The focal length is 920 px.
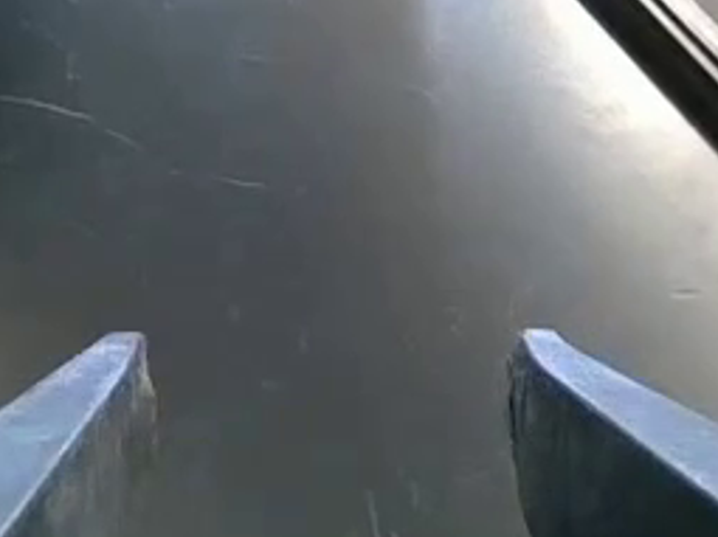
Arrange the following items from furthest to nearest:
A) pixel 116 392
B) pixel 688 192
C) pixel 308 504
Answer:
1. pixel 688 192
2. pixel 308 504
3. pixel 116 392

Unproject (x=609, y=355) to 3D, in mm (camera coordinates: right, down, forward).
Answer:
(116, 41, 447)

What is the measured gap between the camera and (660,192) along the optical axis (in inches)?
19.85

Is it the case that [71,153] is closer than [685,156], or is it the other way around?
[71,153]

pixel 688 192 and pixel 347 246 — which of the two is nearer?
pixel 347 246

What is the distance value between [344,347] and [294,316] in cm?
2.7

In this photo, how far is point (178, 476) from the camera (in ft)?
1.233

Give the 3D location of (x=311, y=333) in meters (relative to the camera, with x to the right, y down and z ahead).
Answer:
(-0.023, 0.029, 0.421)

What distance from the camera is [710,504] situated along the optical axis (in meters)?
0.072

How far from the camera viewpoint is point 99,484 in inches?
3.18

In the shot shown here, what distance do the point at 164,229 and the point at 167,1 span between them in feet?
0.505

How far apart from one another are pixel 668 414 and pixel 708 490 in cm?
1.5

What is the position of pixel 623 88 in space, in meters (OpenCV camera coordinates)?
(0.150, -0.104, 0.538)

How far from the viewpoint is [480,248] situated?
46.4 centimetres

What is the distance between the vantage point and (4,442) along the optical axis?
0.240 feet

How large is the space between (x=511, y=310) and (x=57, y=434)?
386 mm

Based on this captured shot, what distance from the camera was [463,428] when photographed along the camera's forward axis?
16.26 inches

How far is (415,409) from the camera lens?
1.355ft

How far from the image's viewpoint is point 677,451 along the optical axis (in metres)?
0.079

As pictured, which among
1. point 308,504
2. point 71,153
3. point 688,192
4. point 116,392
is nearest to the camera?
point 116,392

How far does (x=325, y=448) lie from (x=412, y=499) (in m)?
0.042

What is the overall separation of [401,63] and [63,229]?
21.2 centimetres

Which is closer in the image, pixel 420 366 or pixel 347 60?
pixel 420 366
